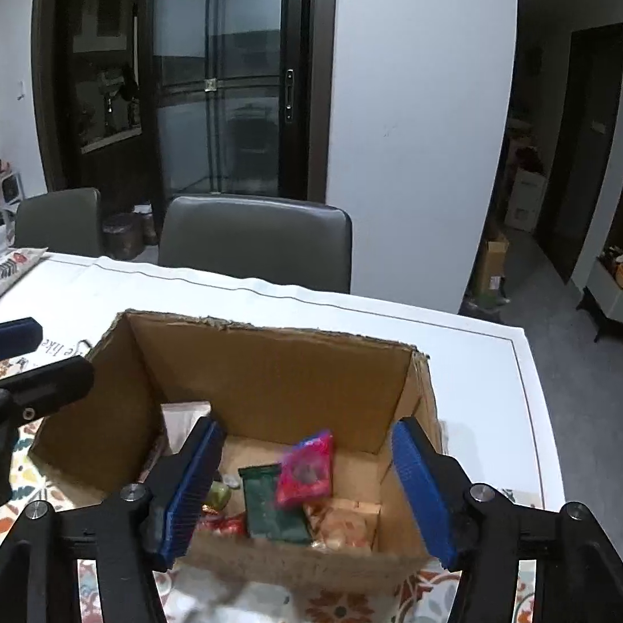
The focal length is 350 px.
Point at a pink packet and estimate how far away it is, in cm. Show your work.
Location: (306, 469)
Endpoints: (280, 468), (333, 471)
Span in the image = √((333 − 280)² + (471 − 468)²) = 53 px
Actual span ≈ 4.4 cm
Depth = focal length × actual span / span in the image = 350 × 4.4 / 53 = 29.1 cm
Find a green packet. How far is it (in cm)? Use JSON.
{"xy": [270, 501], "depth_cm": 27.5}
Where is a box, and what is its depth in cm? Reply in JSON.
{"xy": [268, 375], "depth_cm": 27.4}
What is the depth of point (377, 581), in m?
0.17
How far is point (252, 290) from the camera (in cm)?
56.0
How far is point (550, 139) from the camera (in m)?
2.32
